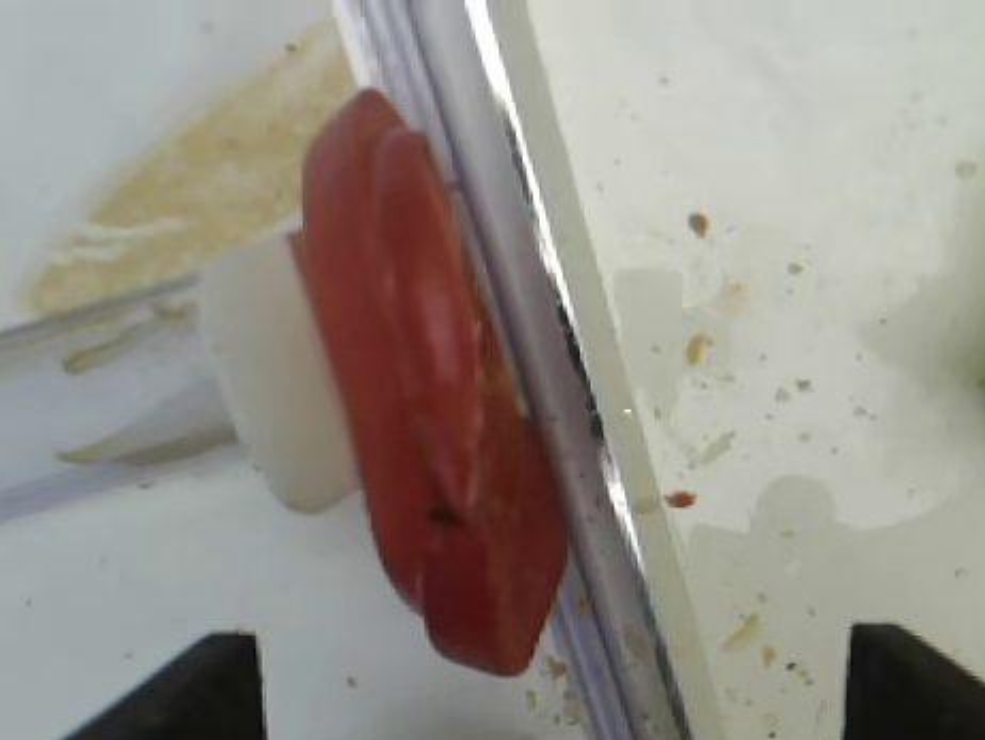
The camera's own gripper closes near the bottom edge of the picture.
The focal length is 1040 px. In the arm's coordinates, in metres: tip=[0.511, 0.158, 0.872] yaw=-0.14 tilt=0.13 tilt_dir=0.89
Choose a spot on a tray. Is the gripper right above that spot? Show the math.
Tray: pixel (602, 502)
Where the gripper would land: (531, 560)
Error right in the image ≈ 0.017 m
Error up in the image ≈ -0.005 m, ignoring height (the point only appears above the landing spot because of the viewpoint)
Image right, in the arm's axes = (cos(yaw), sin(yaw)) = (cos(-0.14), sin(-0.14)) = (0.990, -0.140)
Image up, in the arm's axes = (-sin(yaw), cos(yaw)) = (0.140, 0.990)
Move = error right · image right + error up · image up = 0.017 · (0.990, -0.140) + (-0.005) · (0.140, 0.990) = (0.016, -0.007) m
New position = tip + move = (0.511, 0.158) + (0.016, -0.007) = (0.527, 0.151) m
Distance to move = √(0.016² + (-0.007)²) = 0.017 m
Lined up (within 0.02 m)? 0.017 < 0.02, so yes
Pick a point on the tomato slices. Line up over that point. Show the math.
Tomato slices: pixel (436, 493)
Where the gripper would land: (531, 560)
Error right in the image ≈ -0.014 m
Error up in the image ≈ 0.015 m
Image right, in the arm's axes = (cos(yaw), sin(yaw)) = (cos(-0.14), sin(-0.14)) = (0.990, -0.140)
Image up, in the arm's axes = (-sin(yaw), cos(yaw)) = (0.140, 0.990)
Move = error right · image right + error up · image up = -0.014 · (0.990, -0.140) + 0.015 · (0.140, 0.990) = (-0.012, 0.017) m
New position = tip + move = (0.511, 0.158) + (-0.012, 0.017) = (0.499, 0.175) m
Distance to move = √((-0.012)² + 0.017²) = 0.021 m
Lined up before the move (within 0.02 m)? 0.021 ≥ 0.02, so no
